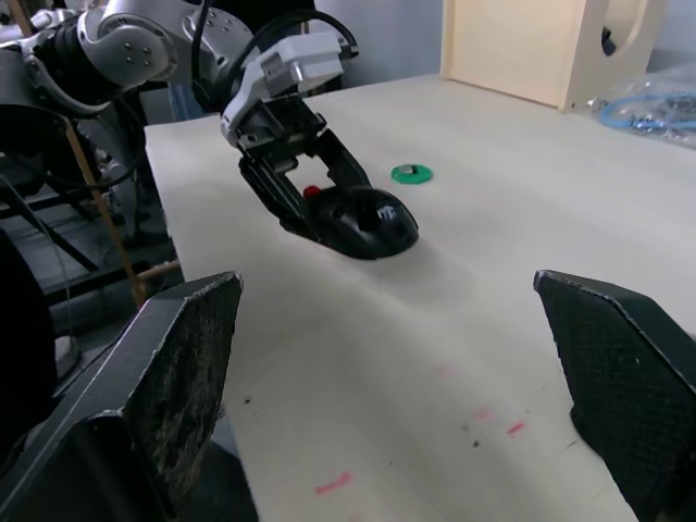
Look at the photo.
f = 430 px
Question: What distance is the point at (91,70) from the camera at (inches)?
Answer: 12.3 in.

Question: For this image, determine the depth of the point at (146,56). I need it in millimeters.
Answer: 304 mm.

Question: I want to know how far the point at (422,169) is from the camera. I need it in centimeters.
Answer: 49.2 cm.

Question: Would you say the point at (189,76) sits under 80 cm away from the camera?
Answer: Yes.

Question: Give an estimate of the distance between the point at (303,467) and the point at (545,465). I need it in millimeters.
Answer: 117 mm.

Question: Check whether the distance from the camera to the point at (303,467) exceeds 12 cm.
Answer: Yes.

